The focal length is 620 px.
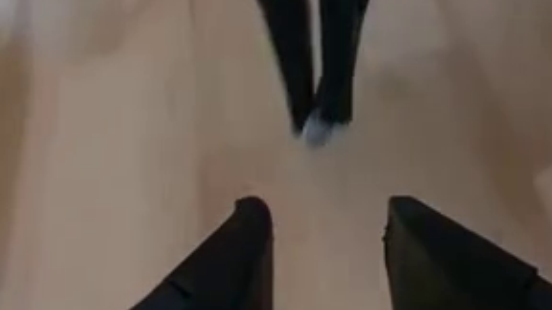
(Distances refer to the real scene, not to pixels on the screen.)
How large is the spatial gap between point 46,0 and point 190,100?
0.179 m

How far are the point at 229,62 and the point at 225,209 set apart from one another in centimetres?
9.3

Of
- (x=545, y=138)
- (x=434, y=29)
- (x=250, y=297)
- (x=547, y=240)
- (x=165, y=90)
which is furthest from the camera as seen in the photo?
(x=165, y=90)

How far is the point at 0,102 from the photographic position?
390mm

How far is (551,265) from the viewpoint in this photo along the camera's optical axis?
8.94 inches

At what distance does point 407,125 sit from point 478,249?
0.658 feet

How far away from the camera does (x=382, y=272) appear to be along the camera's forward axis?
24.6 cm

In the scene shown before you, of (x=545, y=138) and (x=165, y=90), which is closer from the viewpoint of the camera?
(x=545, y=138)

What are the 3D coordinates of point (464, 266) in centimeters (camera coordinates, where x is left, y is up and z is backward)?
(-2.3, -1.4, -7.8)

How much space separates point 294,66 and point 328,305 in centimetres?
9.4

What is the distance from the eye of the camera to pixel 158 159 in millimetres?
318

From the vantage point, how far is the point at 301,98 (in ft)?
0.744

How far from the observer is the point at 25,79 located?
394 millimetres

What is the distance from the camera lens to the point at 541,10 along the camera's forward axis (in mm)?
290

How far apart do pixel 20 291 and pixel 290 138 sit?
0.492 ft

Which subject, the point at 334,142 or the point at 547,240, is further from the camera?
the point at 334,142

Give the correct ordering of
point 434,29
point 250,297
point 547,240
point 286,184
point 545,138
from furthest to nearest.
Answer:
point 434,29
point 286,184
point 545,138
point 547,240
point 250,297

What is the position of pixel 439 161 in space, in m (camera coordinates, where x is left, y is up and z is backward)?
(-0.069, -0.003, -0.264)

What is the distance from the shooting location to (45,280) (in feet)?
0.980

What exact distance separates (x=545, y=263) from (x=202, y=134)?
0.169 metres

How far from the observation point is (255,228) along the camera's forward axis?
92 millimetres

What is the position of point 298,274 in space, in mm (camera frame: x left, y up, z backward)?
(-9, -49, -257)

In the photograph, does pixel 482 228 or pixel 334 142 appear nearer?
pixel 482 228
